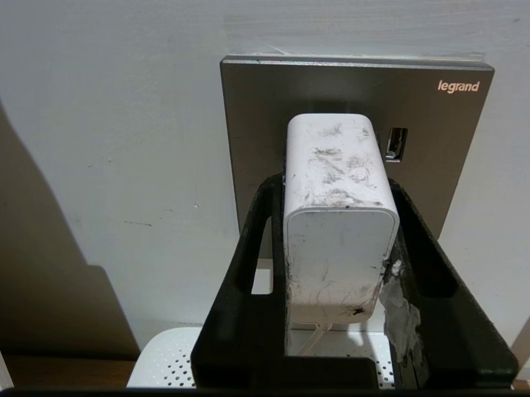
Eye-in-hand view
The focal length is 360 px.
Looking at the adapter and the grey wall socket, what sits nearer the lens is the adapter.
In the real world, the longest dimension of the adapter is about 69mm.
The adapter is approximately 30mm in width.
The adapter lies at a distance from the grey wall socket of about 65mm.
